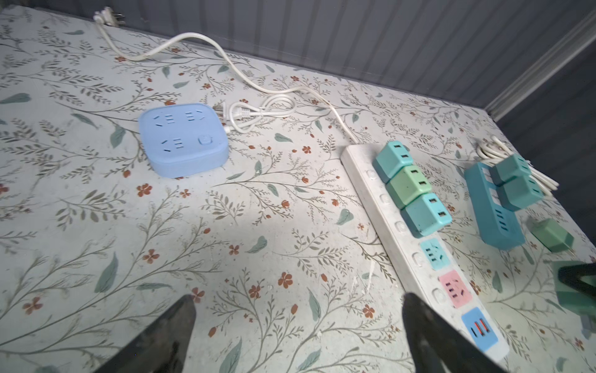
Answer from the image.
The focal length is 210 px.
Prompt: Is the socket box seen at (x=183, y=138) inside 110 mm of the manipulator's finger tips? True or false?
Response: False.

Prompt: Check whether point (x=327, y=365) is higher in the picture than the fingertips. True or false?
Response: False.

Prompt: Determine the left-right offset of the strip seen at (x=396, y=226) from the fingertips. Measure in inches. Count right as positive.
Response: +5.3

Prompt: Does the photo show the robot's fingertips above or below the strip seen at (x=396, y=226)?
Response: Below.

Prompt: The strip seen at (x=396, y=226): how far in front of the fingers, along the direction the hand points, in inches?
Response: 6.6

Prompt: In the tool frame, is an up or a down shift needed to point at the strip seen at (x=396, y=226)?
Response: down

